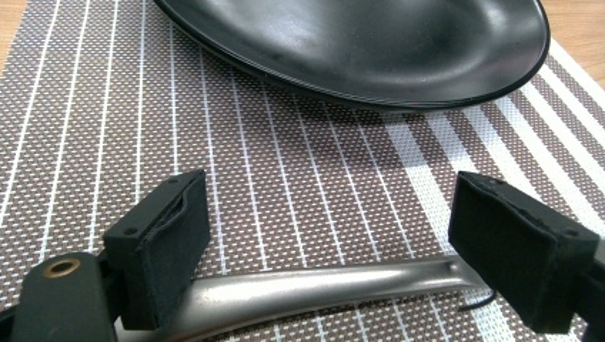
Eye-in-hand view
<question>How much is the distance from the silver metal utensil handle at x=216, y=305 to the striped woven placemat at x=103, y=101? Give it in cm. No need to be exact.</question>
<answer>Approximately 9 cm</answer>
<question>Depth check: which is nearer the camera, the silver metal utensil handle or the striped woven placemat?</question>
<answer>The silver metal utensil handle</answer>
